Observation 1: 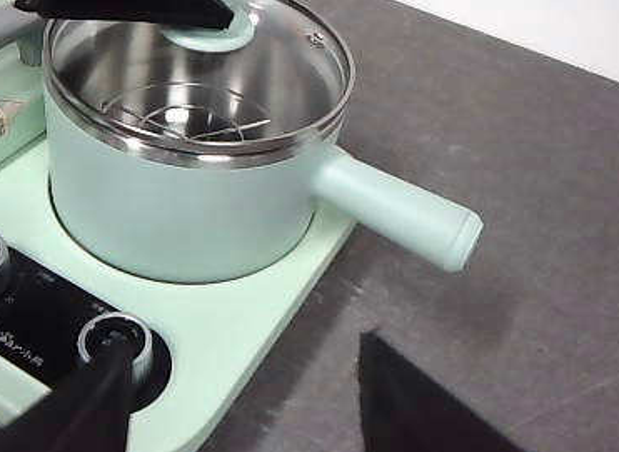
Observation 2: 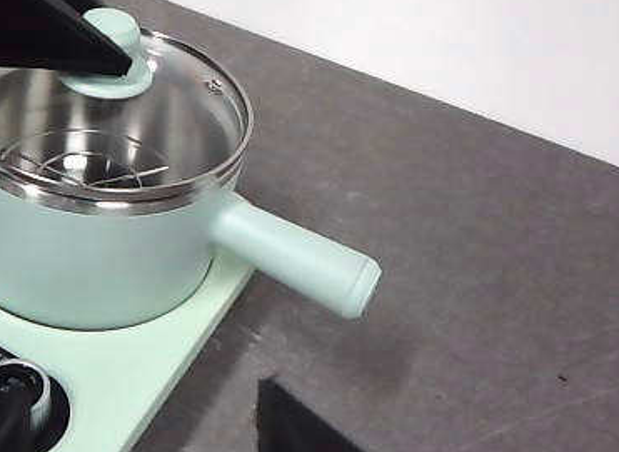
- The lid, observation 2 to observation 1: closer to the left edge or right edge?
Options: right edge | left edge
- right edge
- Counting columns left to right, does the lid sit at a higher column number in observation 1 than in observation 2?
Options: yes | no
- yes
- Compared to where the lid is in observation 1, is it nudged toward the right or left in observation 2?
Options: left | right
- left
